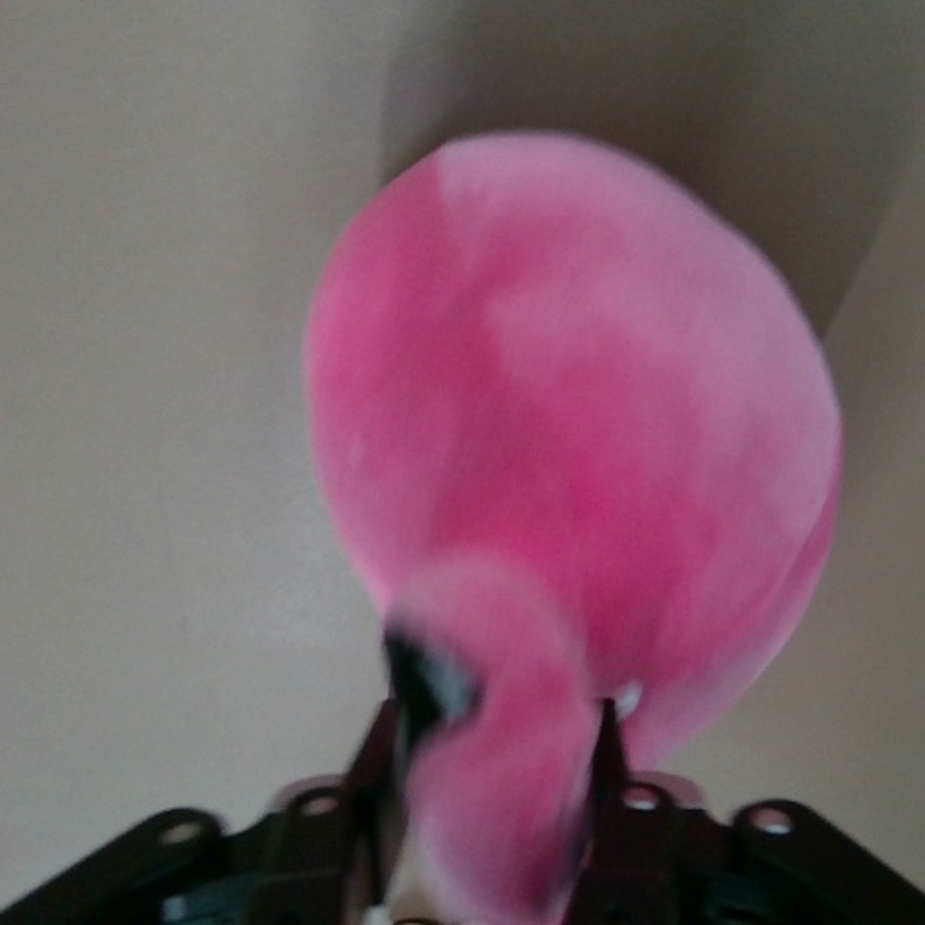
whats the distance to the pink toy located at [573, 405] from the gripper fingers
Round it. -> ~0.07 m
